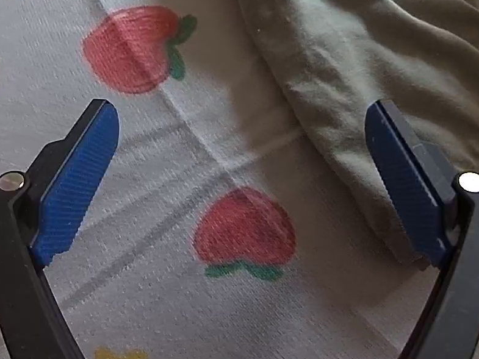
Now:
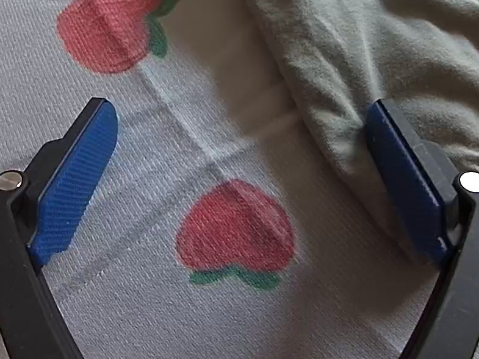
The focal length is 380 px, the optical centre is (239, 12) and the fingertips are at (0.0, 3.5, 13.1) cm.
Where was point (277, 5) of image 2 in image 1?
[279, 40]
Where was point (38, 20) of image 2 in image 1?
[65, 43]
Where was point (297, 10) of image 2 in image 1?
[296, 43]
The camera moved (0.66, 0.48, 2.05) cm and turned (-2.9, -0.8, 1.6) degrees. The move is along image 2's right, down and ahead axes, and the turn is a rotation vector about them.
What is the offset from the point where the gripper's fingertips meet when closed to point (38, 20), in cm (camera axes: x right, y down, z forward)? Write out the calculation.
Same point in image 1: (65, 43)
Lens distortion: too large to triangulate
Depth ~ 14.4 cm
Right of the camera ~ -8.4 cm
Down from the camera ~ 0.3 cm
From the fingertips = (right, down, depth) - fingertips = (-8.4, 0.3, 14.4) - (0.0, 3.5, 13.1) = (-8.4, -3.2, 1.3) cm
Is that point where the fingertips would close? no
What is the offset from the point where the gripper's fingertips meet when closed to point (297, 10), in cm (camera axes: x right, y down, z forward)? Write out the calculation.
Same point in image 1: (296, 43)
Lens distortion: small
Without the rotation = (296, 43) rotated by (2.9, 0.8, -1.6) degrees = (302, 22)
Shift in y = 22 - 10 = 12 px
Pixels from centre = 22 - 12 = 10 px
Depth = (focal length * move down - pixels from centre * move ahead) / shift = (380 * 0.48 - 10 * 2.05) / 12 = (182.4 - 20.5) / 12 = 161.9 / 12 = 13.5 cm
Right of the camera = (x - centre x) * depth / focal length = (297 - 239) * 13.5 / 380 = 2.1 cm
Down from the camera = (y - centre y) * depth / focal length = (10 - 12) * 13.5 / 380 = -0.1 cm
From the fingertips = (right, down, depth) - fingertips = (2.1, -0.1, 13.5) - (0.0, 3.5, 13.1) = (2.1, -3.6, 0.4) cm
Is that point where the fingertips would close? no
